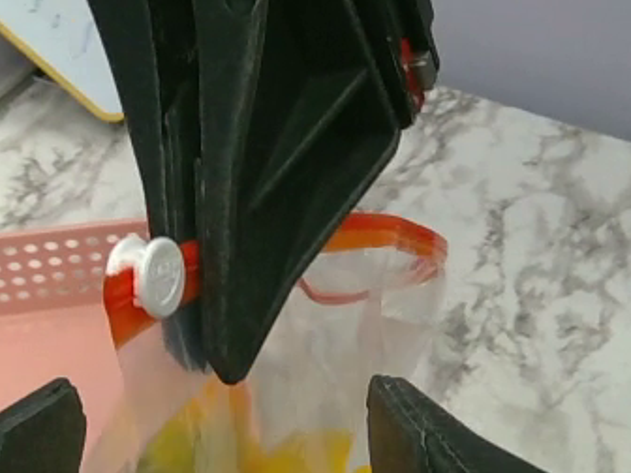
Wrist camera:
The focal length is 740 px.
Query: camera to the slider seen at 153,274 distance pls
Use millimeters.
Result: 138 millimetres
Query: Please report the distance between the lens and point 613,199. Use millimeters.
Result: 736 millimetres
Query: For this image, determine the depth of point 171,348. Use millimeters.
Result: 156 millimetres
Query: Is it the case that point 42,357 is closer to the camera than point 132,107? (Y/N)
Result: N
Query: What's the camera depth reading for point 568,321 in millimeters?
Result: 620 millimetres
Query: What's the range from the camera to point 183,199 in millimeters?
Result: 164 millimetres
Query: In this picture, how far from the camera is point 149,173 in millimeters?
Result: 165 millimetres
